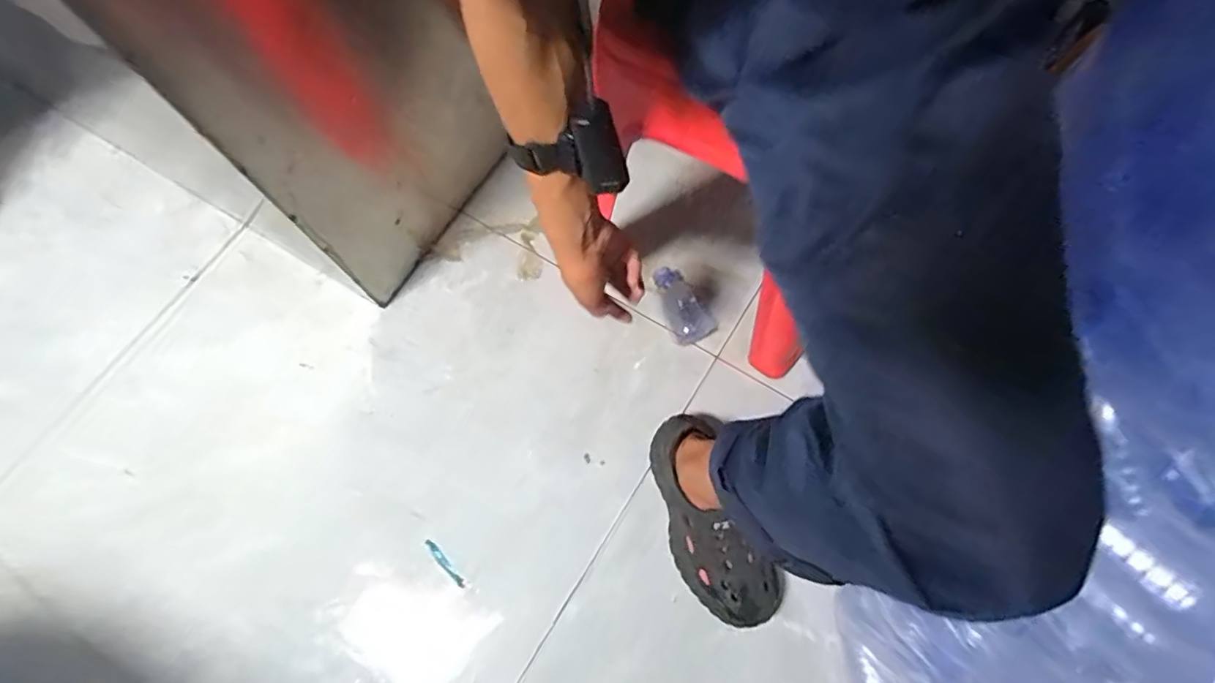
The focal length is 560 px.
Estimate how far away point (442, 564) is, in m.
0.764
